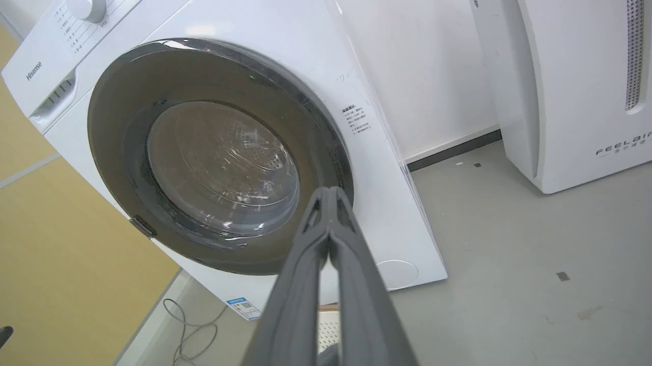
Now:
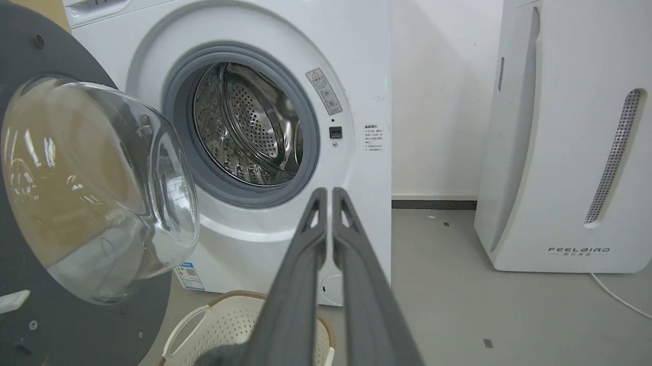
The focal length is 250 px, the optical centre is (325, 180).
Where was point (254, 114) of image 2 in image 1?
[246, 135]
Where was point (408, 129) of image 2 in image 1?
[400, 85]
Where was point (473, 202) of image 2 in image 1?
[497, 132]
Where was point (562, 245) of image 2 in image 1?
[610, 143]
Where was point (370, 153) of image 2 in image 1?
[359, 135]
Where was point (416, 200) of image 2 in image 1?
[437, 152]
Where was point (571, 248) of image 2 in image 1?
[621, 142]
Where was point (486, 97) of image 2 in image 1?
[468, 18]
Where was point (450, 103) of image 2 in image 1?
[432, 41]
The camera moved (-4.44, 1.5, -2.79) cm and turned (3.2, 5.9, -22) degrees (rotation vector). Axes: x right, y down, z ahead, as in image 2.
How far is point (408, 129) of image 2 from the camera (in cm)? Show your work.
Same point in image 1: (400, 85)
Lens distortion: small
Corrected for the turn = (400, 85) rotated by (-3.2, -5.9, 22) degrees = (398, 131)
Disparity in x = 398 − 408 = -10 px
Pixels from centre = 398 − 325 = 73 px
Depth = (focal length × move right − pixels from centre × move ahead) ÷ disparity = (250 × (-4.44) − 73 × (-2.79)) ÷ (-10) = (-1110 − (-203.67)) ÷ (-10) = -906.33 ÷ (-10) = 90.6 cm
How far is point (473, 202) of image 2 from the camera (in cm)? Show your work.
Same point in image 1: (497, 132)
Lens distortion: small
Corrected for the turn = (497, 132) rotated by (-3.2, -5.9, 22) degrees = (464, 207)
Disparity in x = 464 − 473 = -9 px, too small to triangulate
Depth ≈ 95.8 cm
